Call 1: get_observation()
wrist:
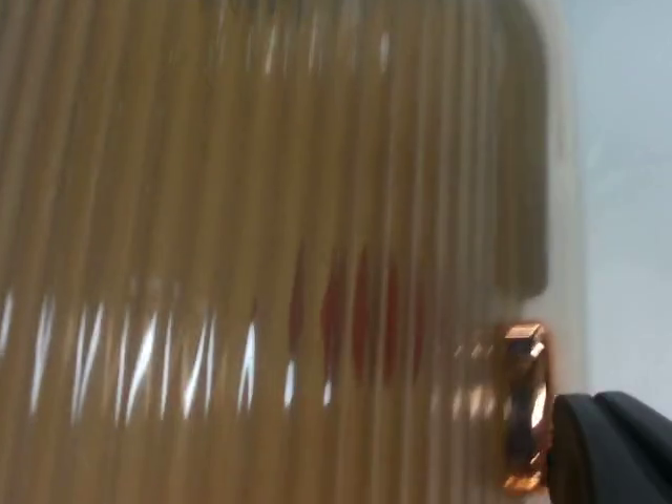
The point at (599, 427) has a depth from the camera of 10 cm.
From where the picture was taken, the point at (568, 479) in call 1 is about 11 cm away.
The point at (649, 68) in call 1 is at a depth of 31 cm.
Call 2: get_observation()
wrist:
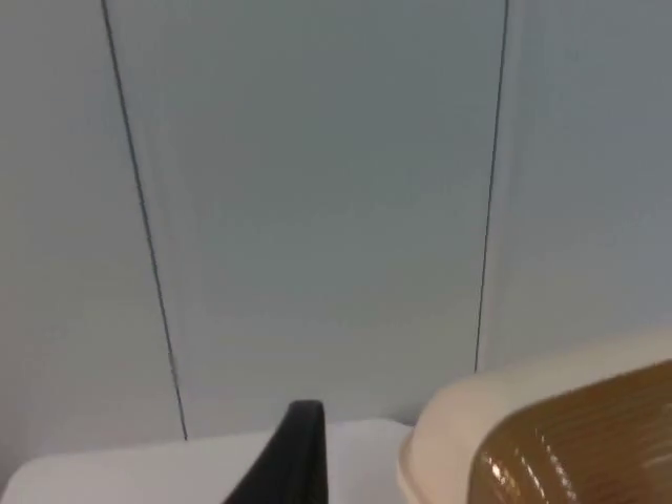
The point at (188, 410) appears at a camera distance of 85 cm.
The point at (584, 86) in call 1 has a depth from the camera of 32 cm.
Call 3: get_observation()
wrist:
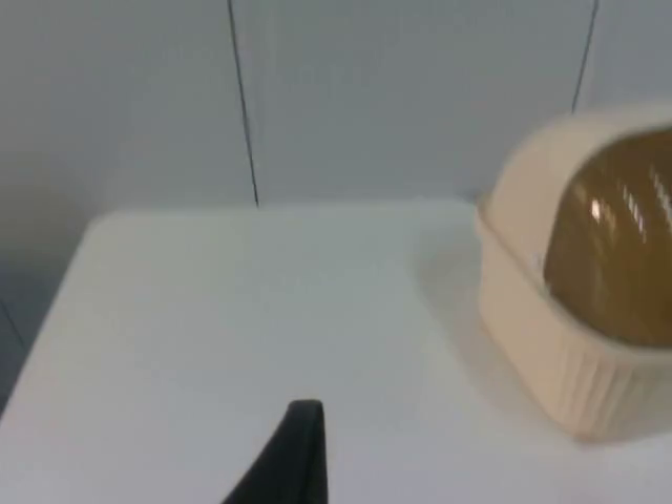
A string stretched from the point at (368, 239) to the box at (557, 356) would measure 33 cm.
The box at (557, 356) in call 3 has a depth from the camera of 51 cm.
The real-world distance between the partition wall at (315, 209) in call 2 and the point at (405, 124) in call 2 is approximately 14 cm.
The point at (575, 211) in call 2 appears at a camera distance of 80 cm.
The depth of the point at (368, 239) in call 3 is 79 cm.
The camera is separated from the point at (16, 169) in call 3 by 81 cm.
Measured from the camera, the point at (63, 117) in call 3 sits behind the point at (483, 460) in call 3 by 23 cm.
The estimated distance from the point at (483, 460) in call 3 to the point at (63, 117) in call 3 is 60 cm.
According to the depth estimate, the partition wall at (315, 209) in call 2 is 74 cm from the camera.
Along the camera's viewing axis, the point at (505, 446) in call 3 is 55 cm out.
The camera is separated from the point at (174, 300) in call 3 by 71 cm.
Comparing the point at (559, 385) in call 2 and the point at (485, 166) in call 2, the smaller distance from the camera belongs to the point at (559, 385) in call 2.
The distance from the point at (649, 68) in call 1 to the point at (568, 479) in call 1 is 26 cm.
